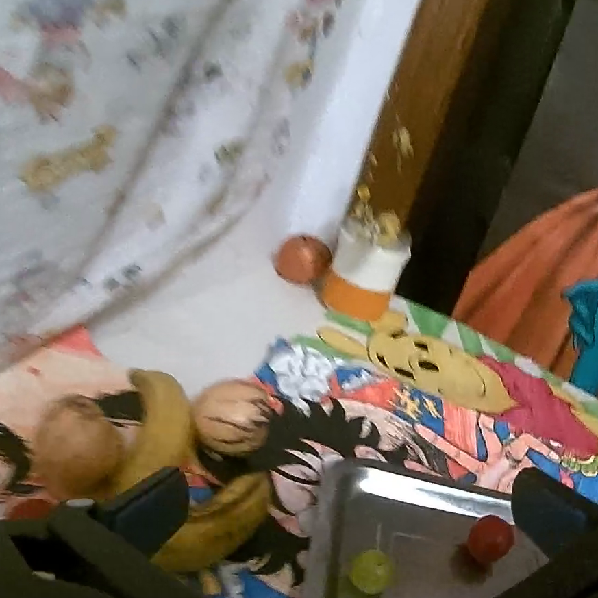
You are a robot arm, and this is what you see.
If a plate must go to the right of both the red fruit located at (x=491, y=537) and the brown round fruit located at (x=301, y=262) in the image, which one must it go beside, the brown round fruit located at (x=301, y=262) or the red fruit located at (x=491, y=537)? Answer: the red fruit
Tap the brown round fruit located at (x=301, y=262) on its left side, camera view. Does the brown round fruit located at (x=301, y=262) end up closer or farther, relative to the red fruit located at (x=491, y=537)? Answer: closer
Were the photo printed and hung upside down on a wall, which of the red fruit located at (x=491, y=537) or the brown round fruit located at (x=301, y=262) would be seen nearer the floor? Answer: the brown round fruit
